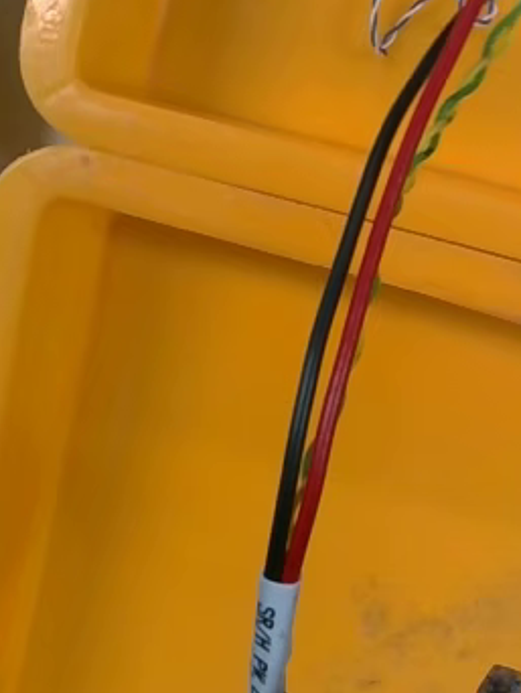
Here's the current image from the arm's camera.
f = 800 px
Query: For this image, determine the depth of the point at [59, 497].
[a] 12.4 inches
[b] 20.9 inches
[c] 59.3 inches
[d] 35.2 inches
Result: a
Query: The point at [69, 452] — depth?
[a] 42.7 inches
[b] 22.8 inches
[c] 12.2 inches
[d] 6.5 inches
Result: c
Query: Checking: how far is the point at [183, 531] from my camera right now?
[a] 12.3 inches
[b] 6.2 inches
[c] 8.7 inches
Result: a
Query: How far into the scene is the point at [495, 572], counting from the camera?
[a] 11.9 inches
[b] 21.9 inches
Result: a
Query: How far back from the lens is the point at [157, 82]?
[a] 10.9 inches
[b] 22.2 inches
[c] 15.6 inches
Result: a
Query: Tell me how far into the scene the point at [49, 43] sits, measured from the camera.
[a] 4.0 inches
[b] 8.5 inches
[c] 18.1 inches
Result: b
